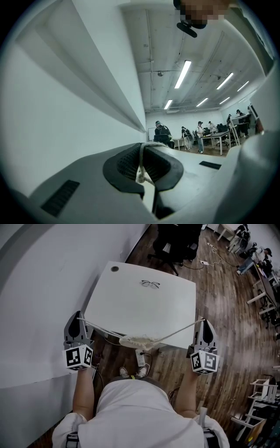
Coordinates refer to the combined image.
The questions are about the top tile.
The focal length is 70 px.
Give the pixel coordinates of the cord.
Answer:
(141, 162)

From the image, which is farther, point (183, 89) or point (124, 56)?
point (183, 89)

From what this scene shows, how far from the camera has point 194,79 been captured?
2522 millimetres

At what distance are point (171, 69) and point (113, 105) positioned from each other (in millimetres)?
2496

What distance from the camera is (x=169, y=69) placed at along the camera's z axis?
2.058 metres

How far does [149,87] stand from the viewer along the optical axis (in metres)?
2.884

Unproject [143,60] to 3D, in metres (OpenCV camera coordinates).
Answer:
(0.112, -1.475, 1.618)

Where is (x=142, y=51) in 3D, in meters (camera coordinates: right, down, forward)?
(0.090, -1.582, 1.367)

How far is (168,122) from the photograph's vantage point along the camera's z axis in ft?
16.563

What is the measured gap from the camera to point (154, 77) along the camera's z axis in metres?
2.436

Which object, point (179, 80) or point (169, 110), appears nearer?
point (179, 80)

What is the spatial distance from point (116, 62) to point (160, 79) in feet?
8.587

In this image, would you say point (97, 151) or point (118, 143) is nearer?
point (97, 151)

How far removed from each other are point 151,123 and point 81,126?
5224 mm

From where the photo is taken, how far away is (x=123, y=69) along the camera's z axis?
1.814 feet

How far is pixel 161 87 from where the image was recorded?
3041 mm

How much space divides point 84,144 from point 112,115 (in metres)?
0.390

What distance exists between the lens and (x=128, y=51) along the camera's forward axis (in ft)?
2.705
